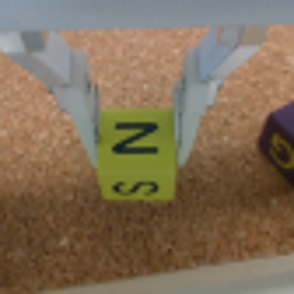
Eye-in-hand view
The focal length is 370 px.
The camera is 7.7 inches above the table.
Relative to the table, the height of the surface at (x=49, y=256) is 0.0 inches.
